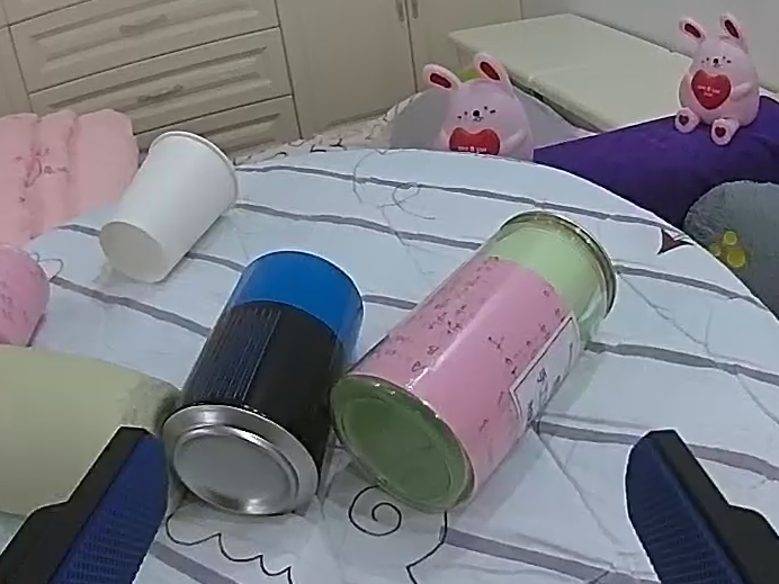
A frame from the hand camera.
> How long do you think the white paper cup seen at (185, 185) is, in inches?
4.1
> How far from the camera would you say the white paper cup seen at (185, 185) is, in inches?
17.1
